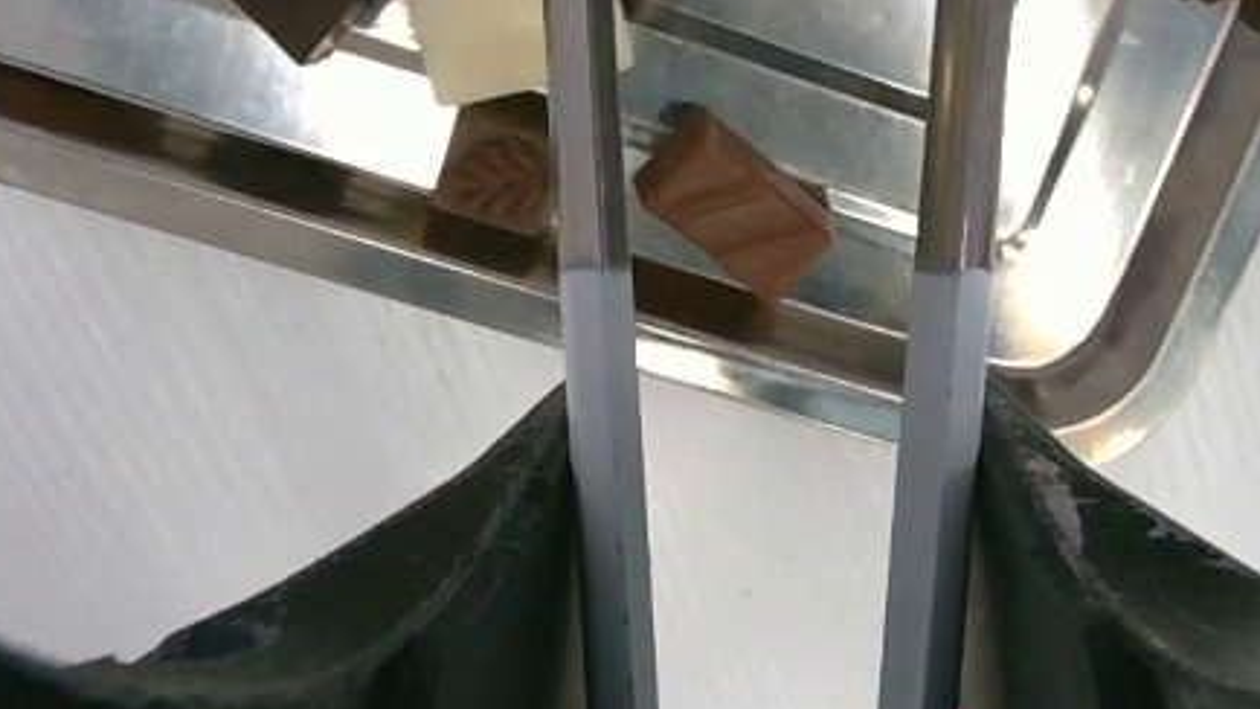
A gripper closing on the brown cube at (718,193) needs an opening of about 2.0 centimetres.
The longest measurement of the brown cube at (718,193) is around 3.6 centimetres.
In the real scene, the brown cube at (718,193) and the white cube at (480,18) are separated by 5.2 centimetres, point to point.
